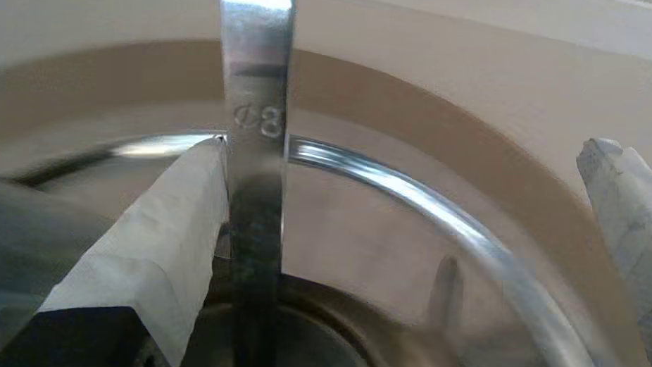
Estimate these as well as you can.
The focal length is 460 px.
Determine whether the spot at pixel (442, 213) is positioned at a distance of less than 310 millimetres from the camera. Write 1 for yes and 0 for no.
1
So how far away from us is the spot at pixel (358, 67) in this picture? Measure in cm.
18.2 centimetres
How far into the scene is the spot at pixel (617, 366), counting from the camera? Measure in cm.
13.8 centimetres
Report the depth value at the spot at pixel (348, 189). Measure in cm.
16.0 centimetres
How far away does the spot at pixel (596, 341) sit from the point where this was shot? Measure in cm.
14.2 centimetres
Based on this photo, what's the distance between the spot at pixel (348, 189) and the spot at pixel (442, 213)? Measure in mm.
34 millimetres
